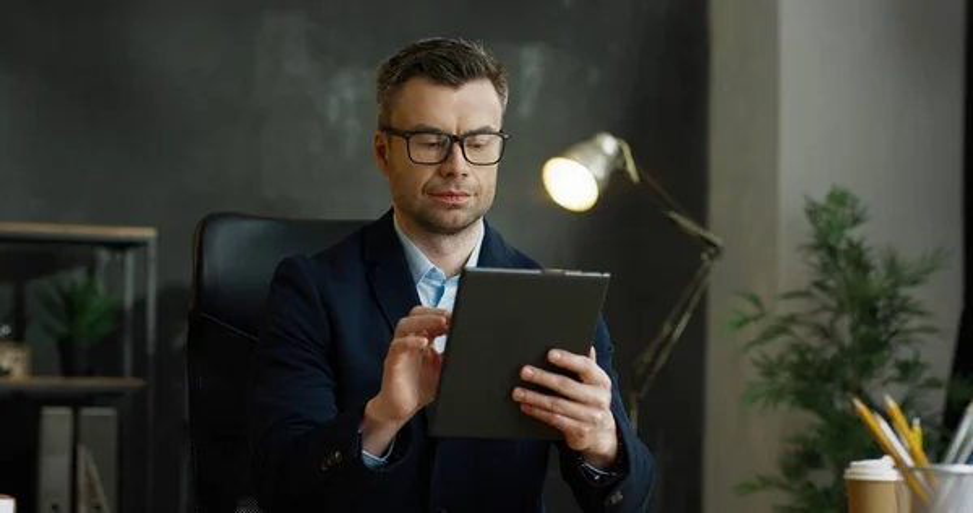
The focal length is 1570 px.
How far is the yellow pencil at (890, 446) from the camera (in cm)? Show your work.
Opposite edges: (853, 397), (929, 506)
Physical size parallel to the image plane ≈ 11.4 cm
Size in the image = √((929 - 853)² + (506 - 397)²) = 133 px
Distance from the camera = focal length · physical size / size in the image = 1570 · 11.4 / 133 = 134.6 cm
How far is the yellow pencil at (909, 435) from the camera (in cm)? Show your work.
Opposite edges: (887, 393), (929, 465)
Physical size parallel to the image plane ≈ 7.4 cm
Size in the image = √((929 - 887)² + (465 - 393)²) = 83 px
Distance from the camera = focal length · physical size / size in the image = 1570 · 7.4 / 83 = 140.0 cm
